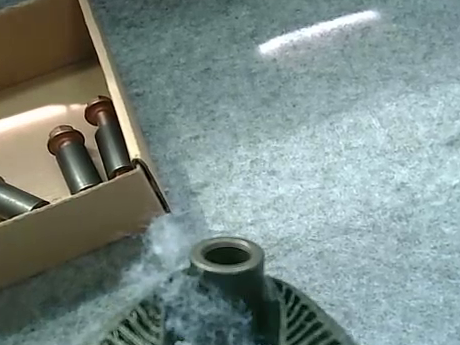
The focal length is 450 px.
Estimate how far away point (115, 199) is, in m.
0.208
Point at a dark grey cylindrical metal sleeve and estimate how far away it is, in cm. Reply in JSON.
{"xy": [77, 168], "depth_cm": 24.4}
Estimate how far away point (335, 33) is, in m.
0.303
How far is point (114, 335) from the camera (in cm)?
9.8
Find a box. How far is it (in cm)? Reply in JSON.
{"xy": [8, 76], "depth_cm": 30.1}
